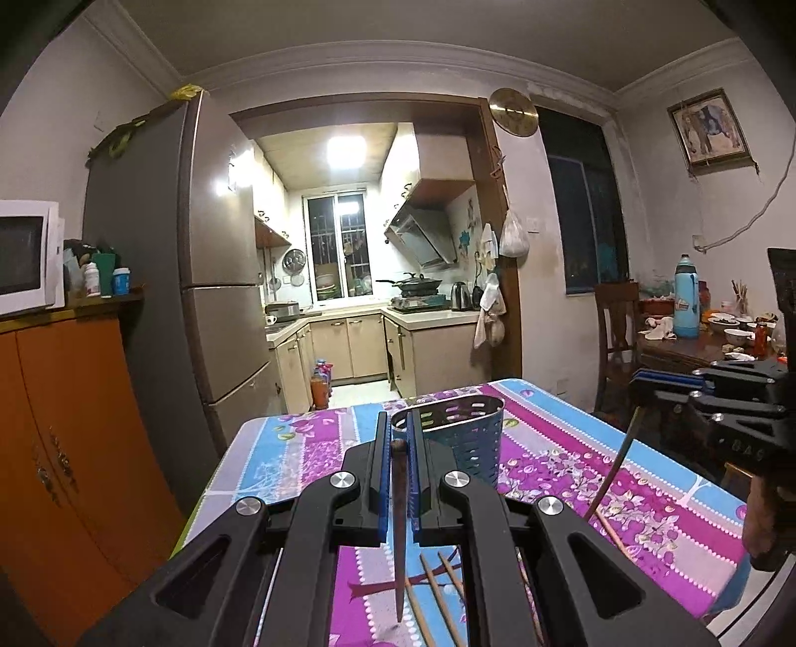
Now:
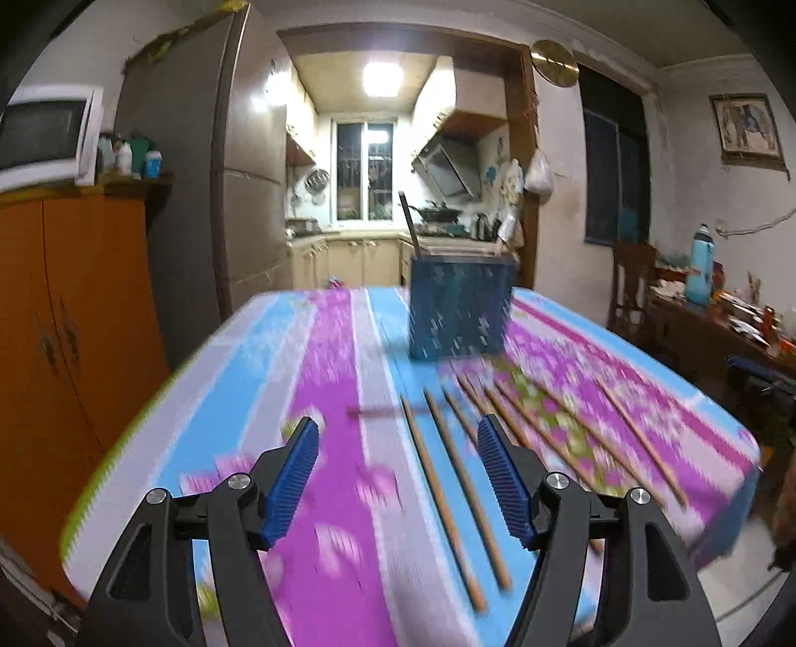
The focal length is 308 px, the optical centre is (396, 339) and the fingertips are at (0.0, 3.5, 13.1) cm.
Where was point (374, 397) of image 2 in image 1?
[374, 568]
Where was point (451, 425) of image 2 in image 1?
[447, 590]
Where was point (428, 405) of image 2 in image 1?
[424, 571]
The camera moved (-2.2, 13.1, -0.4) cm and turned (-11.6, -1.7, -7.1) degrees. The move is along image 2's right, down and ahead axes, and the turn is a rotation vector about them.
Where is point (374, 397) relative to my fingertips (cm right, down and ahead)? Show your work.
Same point in image 1: (374, 568)
Lens distortion: too large to triangulate
Estimated depth ≈ 32.8 cm
Right of the camera = (x - centre x) * depth / focal length = (374 - 396) * 32.8 / 308 = -2.3 cm
Down from the camera = (y - centre y) * depth / focal length = (397 - 339) * 32.8 / 308 = 6.2 cm
Offset = (right, down, depth) - fingertips = (-2.3, 6.2, 32.8) - (0.0, 3.5, 13.1) = (-2.3, 2.7, 19.7) cm
Between the fingers? no
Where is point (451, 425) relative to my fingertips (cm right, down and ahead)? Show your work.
Same point in image 1: (447, 590)
Lens distortion: too large to triangulate
Estimated depth ≈ 28.4 cm
Right of the camera ≈ 5.3 cm
Down from the camera ≈ 8.3 cm
Offset = (right, down, depth) - fingertips = (5.3, 8.3, 28.4) - (0.0, 3.5, 13.1) = (5.3, 4.8, 15.3) cm
Between the fingers? no
